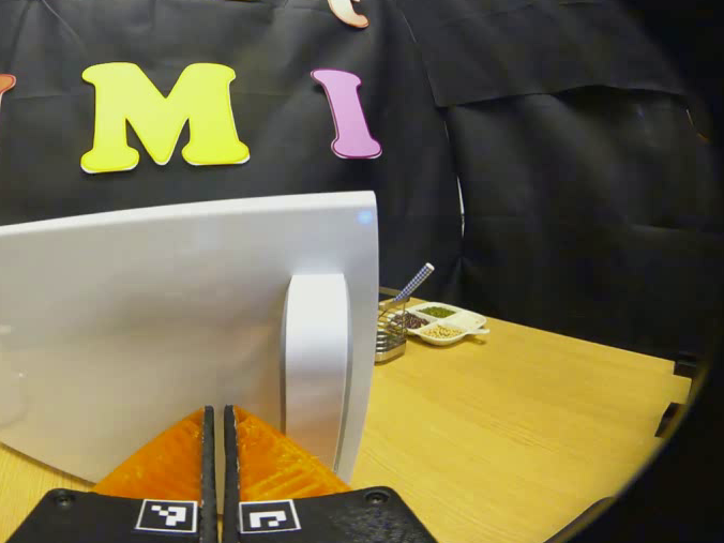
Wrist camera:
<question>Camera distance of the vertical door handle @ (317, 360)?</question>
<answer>117 millimetres</answer>
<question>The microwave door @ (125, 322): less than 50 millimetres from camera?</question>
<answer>no</answer>
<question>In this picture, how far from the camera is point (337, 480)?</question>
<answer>89 millimetres</answer>
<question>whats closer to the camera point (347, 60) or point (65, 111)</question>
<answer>point (65, 111)</answer>
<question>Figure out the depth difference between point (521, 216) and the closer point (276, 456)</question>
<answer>816 millimetres</answer>
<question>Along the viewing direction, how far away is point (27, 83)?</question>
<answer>293 millimetres</answer>
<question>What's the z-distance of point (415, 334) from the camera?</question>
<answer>543 millimetres</answer>
